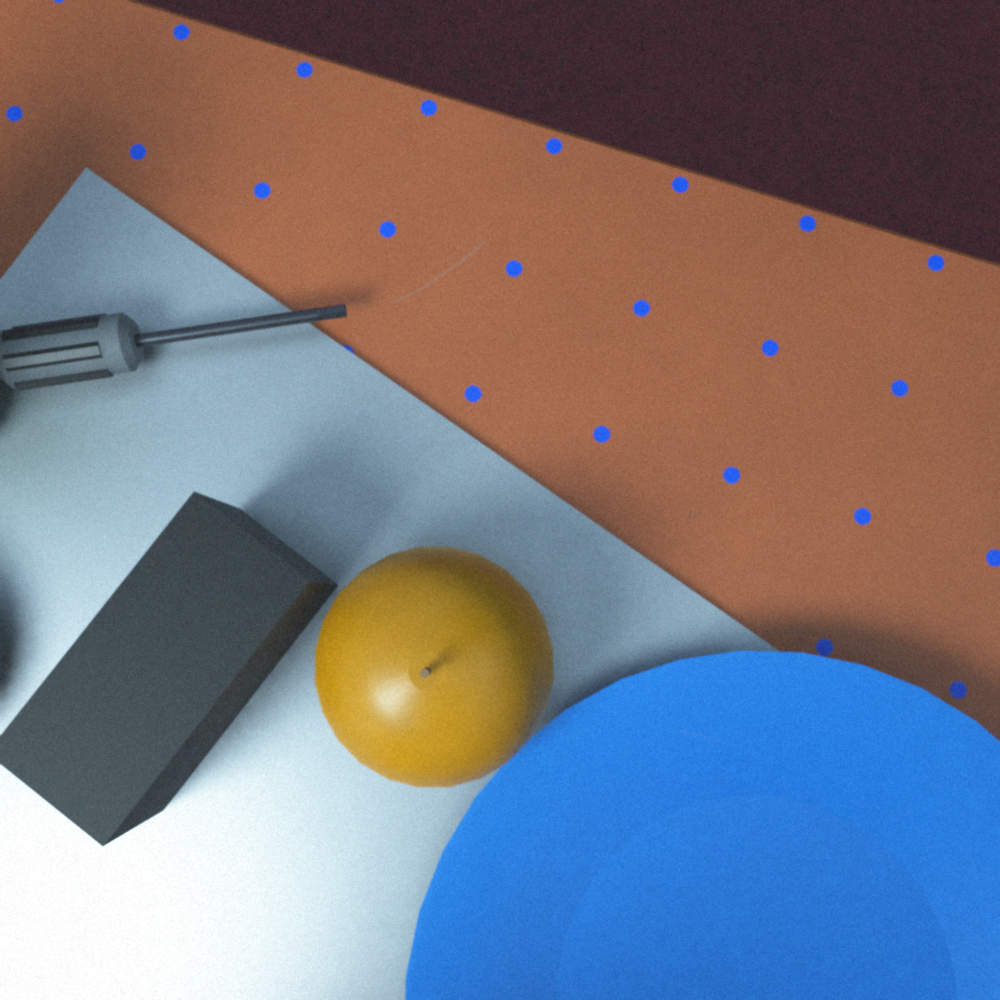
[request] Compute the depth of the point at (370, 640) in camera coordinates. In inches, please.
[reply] 12.9
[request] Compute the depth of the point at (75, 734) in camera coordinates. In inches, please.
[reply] 13.2
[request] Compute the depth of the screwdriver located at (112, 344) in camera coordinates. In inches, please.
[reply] 15.1
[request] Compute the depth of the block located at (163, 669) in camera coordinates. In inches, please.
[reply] 13.2
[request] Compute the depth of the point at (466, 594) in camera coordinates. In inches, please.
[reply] 13.1
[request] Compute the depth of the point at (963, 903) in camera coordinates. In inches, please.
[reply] 14.9
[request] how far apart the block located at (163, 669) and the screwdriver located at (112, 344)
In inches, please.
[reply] 4.8
